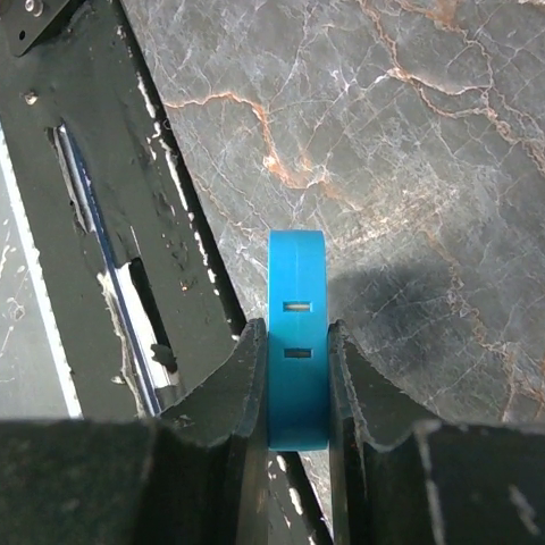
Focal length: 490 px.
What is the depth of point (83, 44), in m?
0.28
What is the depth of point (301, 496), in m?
0.21
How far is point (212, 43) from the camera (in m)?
0.24
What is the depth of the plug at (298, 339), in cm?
13.1
